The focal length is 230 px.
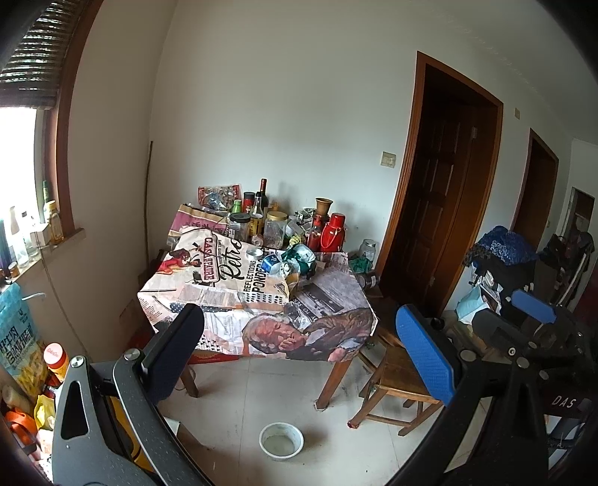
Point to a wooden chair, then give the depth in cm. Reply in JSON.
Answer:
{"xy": [396, 378], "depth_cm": 73.5}

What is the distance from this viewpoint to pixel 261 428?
2.689ft

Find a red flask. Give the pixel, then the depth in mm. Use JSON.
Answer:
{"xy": [333, 236], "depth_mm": 979}

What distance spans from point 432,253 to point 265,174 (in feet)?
5.308

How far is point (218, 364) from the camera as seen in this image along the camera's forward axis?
1.140 metres

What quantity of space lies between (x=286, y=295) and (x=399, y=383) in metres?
0.583

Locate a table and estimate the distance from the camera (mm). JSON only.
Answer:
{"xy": [209, 299], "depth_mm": 644}

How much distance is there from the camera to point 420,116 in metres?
1.069

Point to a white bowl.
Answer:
(281, 440)

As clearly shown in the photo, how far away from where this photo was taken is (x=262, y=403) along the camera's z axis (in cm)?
96.5

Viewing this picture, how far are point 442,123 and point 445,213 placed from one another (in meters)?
0.850

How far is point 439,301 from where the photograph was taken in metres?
1.718

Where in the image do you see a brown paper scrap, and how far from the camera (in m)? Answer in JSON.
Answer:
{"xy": [290, 282], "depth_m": 0.762}

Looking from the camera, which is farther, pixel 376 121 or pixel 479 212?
pixel 479 212

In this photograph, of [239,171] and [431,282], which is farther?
[431,282]

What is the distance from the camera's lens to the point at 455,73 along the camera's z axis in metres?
0.915

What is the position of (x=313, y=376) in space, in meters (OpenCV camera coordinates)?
(0.085, 0.797, 1.178)

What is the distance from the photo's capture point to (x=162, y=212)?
121.0 cm

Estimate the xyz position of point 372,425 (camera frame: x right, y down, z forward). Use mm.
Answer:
(390, 980, 870)

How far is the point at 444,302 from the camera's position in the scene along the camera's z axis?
1662mm

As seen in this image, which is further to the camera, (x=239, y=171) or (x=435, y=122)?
(x=435, y=122)

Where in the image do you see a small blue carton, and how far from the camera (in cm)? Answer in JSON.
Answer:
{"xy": [270, 264], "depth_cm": 81.5}

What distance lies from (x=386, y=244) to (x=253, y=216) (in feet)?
2.817
